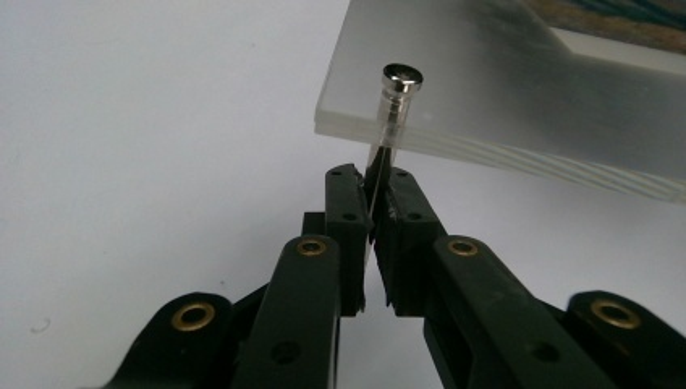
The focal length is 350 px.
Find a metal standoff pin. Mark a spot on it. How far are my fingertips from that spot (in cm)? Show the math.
Where the fingertips would meet: at (374, 201), depth ≈ 11.2 cm
Metal standoff pin: at (403, 78), depth ≈ 8.3 cm
Ahead = object depth − fingertip depth = 8.3 − 11.2 = -2.9 cm
Right of the fingertips ≈ 0.4 cm
Down from the fingertips ≈ -2.9 cm
Total distance = √(ahead² + right² + down²) = √((-2.9)² + 0.4² + (-2.9)²) = 4.1 cm
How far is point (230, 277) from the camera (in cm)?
12.6
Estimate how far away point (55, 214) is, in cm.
13.1
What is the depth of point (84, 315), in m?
0.114
